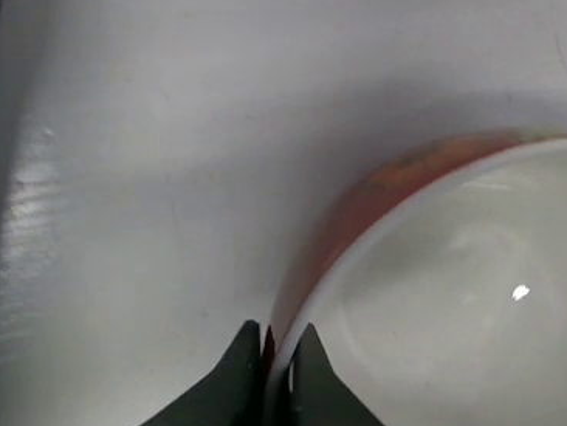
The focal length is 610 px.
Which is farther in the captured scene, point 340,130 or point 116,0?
point 340,130

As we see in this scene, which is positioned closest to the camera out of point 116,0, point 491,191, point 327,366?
point 327,366

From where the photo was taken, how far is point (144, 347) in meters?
0.17

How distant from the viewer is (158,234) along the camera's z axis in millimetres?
163

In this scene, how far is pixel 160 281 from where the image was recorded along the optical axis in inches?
6.63

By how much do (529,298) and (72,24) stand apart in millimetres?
141

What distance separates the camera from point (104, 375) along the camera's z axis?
17.6 cm

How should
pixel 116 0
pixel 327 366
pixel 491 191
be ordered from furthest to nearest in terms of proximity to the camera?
pixel 491 191 > pixel 116 0 > pixel 327 366

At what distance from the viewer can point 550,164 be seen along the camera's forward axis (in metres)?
0.15

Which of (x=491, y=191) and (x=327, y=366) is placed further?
(x=491, y=191)

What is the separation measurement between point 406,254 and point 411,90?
4.5 cm

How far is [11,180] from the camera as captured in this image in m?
0.15

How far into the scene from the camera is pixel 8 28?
0.455ft

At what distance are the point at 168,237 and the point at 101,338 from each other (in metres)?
0.04

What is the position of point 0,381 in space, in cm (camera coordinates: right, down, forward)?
(-8.0, 4.8, 17.0)

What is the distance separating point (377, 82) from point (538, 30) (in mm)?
46

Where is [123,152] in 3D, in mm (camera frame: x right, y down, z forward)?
(-40, -15, 153)

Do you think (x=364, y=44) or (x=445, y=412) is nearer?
(x=364, y=44)

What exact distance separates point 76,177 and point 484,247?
11.2cm

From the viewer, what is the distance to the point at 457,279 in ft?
0.57

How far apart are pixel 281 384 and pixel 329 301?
0.223 feet

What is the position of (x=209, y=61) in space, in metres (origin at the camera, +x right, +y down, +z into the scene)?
(-0.018, -0.036, 0.150)

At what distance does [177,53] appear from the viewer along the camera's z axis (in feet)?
0.48
